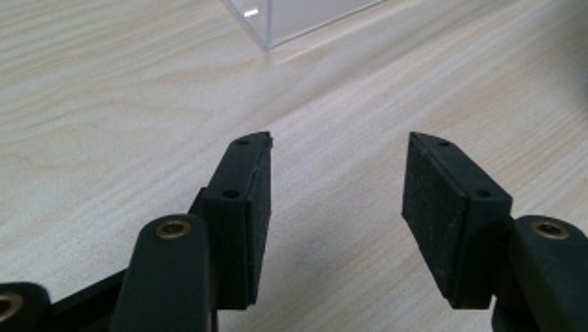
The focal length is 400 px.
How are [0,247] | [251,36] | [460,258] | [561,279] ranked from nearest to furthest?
[561,279], [460,258], [0,247], [251,36]

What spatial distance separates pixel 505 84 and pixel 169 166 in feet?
0.495

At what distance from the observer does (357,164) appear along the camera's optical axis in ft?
0.502

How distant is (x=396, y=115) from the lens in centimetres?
16.6

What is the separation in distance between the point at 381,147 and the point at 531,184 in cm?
6.2

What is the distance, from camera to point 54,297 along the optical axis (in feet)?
0.396

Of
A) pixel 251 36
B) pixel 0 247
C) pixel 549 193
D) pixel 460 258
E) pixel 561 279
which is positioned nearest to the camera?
pixel 561 279

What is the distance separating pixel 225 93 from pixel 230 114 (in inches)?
0.41

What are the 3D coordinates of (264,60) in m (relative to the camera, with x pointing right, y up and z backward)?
(-0.013, 0.046, -0.174)

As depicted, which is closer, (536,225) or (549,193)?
(536,225)

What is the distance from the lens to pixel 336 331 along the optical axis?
4.84 inches

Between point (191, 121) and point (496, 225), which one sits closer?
point (496, 225)

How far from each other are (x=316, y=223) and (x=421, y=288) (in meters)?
0.041

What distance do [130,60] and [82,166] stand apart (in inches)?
1.99

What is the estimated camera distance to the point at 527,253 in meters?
0.066

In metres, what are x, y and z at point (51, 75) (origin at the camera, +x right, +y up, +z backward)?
(-0.095, 0.036, -0.160)

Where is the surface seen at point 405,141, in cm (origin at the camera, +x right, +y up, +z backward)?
(4.5, 1.0, -16.0)

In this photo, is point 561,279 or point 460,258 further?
point 460,258

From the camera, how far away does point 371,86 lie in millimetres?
173

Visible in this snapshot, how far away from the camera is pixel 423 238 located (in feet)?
0.322

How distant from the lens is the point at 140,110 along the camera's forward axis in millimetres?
156

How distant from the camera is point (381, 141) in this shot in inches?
6.26

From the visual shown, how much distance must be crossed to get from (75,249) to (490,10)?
217 mm
